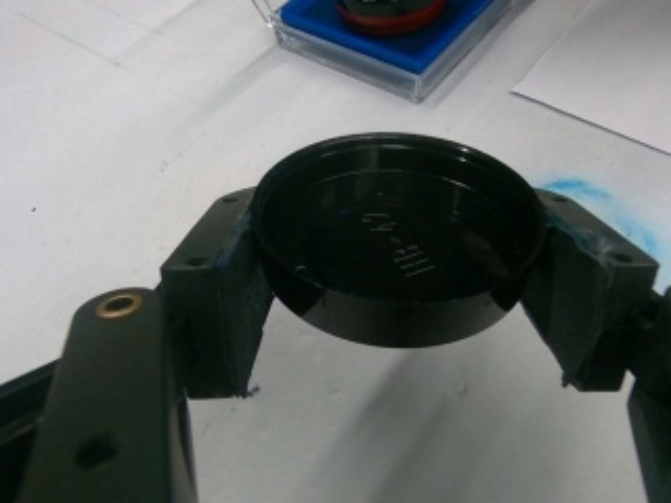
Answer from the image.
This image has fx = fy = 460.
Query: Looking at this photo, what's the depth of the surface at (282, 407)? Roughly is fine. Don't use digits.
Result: One hundred thirty-seven millimetres.
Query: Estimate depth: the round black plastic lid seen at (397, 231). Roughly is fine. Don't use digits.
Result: One hundred four millimetres.
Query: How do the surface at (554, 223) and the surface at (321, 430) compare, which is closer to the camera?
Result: The surface at (554, 223).
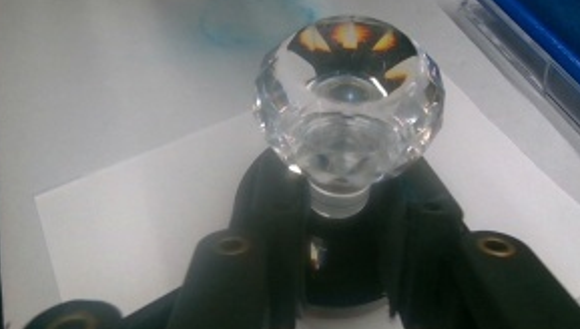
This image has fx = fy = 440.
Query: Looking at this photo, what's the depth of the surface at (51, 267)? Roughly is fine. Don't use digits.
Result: One hundred twenty-five millimetres.
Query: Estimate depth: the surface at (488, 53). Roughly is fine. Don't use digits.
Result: One hundred seventy-two millimetres.
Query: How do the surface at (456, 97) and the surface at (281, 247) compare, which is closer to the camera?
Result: The surface at (281, 247).
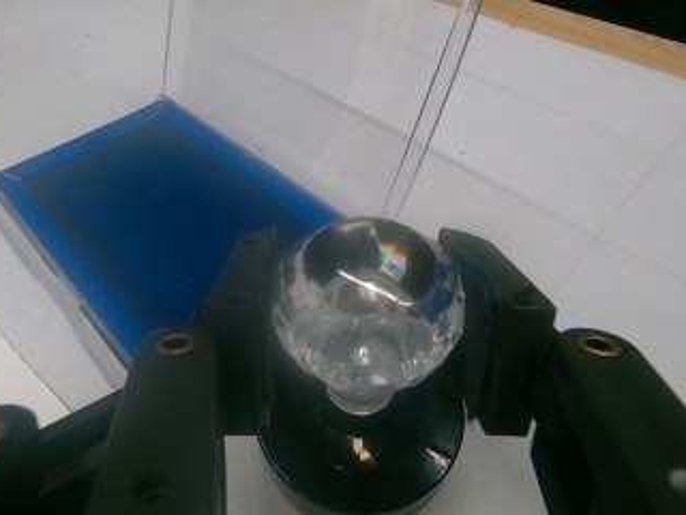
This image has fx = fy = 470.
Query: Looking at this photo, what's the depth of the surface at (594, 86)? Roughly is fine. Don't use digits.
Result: Two hundred sixty-two millimetres.
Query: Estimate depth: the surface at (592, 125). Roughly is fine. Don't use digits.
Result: Two hundred thirty-seven millimetres.
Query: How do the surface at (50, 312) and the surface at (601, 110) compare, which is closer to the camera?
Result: The surface at (50, 312).
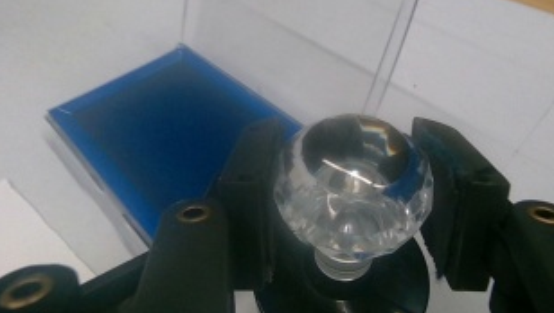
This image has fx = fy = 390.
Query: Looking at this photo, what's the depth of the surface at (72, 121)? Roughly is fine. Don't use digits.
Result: Two hundred seven millimetres.
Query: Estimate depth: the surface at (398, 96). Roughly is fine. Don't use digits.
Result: Two hundred twenty-two millimetres.
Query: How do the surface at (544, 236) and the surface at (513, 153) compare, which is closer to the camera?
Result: The surface at (544, 236).
